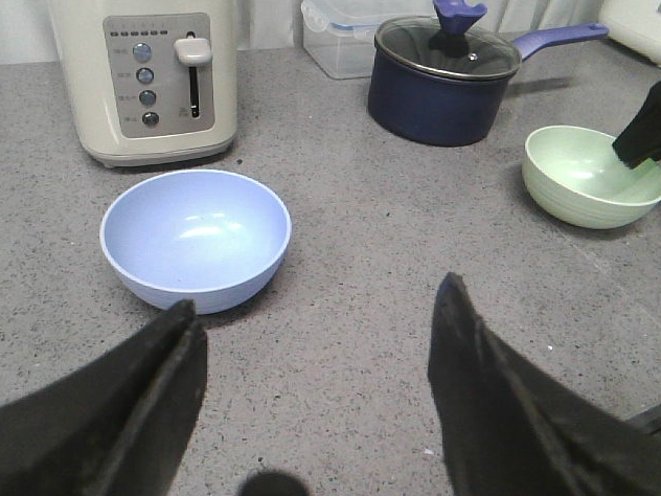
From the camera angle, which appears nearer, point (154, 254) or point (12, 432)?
point (12, 432)

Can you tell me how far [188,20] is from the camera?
0.41m

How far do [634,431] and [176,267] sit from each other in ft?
1.22

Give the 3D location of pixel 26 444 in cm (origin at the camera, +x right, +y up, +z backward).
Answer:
(-3.7, -2.4, -6.4)

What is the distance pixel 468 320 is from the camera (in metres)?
0.10

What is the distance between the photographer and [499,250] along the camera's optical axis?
18.75 inches

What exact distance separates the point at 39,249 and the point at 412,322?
0.30 m

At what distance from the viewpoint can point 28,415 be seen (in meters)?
0.07

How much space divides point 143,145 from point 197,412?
41.0 cm

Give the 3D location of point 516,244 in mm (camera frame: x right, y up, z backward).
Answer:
(175, 4, -485)

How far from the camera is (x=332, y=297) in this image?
41.3cm

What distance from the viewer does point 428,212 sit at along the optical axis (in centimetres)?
50.4

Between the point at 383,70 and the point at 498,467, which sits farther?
the point at 383,70

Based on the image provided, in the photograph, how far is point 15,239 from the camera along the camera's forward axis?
0.42 m

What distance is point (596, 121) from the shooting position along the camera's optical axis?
2.248ft

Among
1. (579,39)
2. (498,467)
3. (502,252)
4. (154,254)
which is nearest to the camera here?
(498,467)

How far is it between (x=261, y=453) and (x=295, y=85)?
1.603 ft

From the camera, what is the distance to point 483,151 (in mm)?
600

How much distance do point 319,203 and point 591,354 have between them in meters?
0.26

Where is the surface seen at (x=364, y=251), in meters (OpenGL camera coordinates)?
(0.030, -0.003, -0.455)

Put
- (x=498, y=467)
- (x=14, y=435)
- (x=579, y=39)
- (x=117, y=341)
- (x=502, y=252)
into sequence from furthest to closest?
1. (x=579, y=39)
2. (x=502, y=252)
3. (x=117, y=341)
4. (x=498, y=467)
5. (x=14, y=435)

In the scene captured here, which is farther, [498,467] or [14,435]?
[498,467]

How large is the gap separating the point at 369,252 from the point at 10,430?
395 mm
